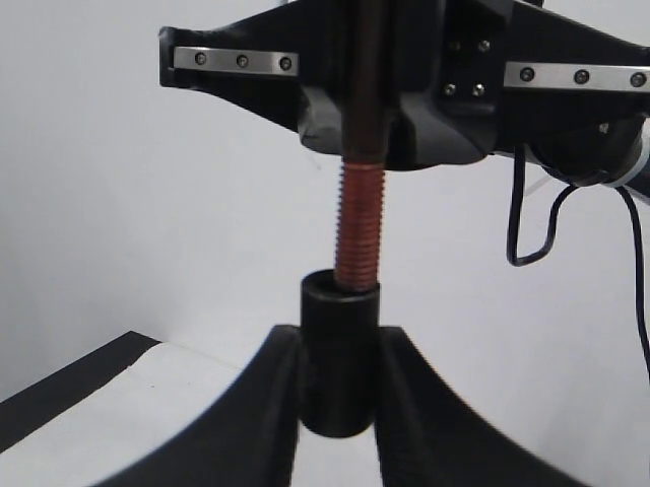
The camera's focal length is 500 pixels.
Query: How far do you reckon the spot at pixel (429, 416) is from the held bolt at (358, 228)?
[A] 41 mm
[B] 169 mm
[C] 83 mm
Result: A
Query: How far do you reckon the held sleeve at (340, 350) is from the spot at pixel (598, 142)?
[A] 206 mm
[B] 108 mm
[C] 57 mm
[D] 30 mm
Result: A
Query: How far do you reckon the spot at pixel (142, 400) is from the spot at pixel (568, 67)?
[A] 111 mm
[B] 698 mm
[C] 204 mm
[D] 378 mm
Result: B
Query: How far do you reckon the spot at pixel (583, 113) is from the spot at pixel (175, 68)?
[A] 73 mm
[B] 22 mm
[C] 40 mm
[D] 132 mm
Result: D
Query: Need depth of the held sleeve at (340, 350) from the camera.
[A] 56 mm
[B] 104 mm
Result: B
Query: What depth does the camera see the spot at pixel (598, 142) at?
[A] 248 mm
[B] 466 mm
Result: A
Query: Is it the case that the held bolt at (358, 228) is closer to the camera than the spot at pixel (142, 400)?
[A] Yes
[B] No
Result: A
